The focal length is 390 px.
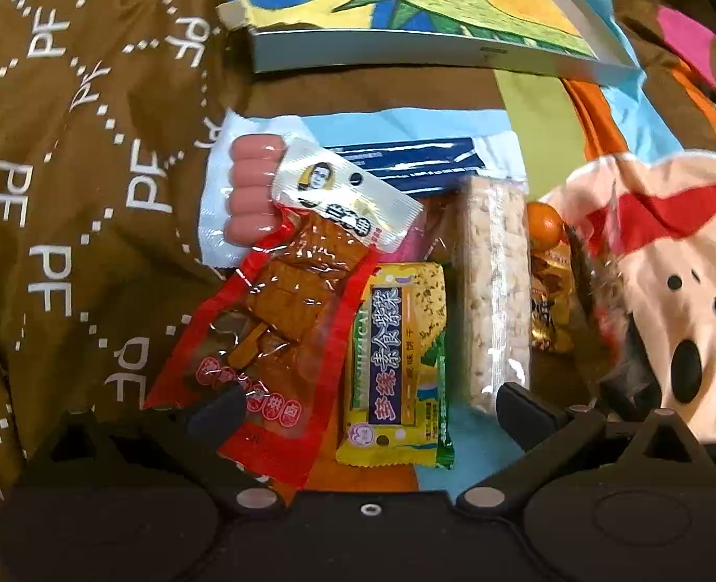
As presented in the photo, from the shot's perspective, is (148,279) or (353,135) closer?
(148,279)

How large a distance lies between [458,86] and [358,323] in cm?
18.6

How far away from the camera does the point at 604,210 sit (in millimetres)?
262

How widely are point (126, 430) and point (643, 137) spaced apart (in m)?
0.444

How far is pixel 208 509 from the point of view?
54 millimetres

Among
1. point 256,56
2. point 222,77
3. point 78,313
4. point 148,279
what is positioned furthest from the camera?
point 222,77

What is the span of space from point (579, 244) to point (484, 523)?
0.768 ft

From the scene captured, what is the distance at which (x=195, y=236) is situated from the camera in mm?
187

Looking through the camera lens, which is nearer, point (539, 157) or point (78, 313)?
point (78, 313)

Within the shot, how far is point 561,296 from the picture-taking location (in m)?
0.226

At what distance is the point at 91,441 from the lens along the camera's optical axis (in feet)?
0.225

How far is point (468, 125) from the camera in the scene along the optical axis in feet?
0.798

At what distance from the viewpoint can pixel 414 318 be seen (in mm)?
191

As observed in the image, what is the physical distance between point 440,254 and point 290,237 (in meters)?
0.082

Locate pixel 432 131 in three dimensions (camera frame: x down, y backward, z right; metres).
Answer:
(-0.105, -0.238, 0.048)

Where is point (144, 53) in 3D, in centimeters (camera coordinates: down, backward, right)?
(-12.6, -15.5, -11.5)

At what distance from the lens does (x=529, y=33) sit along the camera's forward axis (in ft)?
0.916

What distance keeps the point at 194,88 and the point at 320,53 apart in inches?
3.15

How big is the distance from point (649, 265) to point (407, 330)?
22.2cm

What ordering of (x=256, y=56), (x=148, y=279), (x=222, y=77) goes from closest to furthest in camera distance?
1. (x=148, y=279)
2. (x=256, y=56)
3. (x=222, y=77)

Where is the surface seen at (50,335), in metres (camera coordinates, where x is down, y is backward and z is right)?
(0.020, -0.134, -0.139)

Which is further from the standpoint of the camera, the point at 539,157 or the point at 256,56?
the point at 539,157

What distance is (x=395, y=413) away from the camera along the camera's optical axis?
176 mm
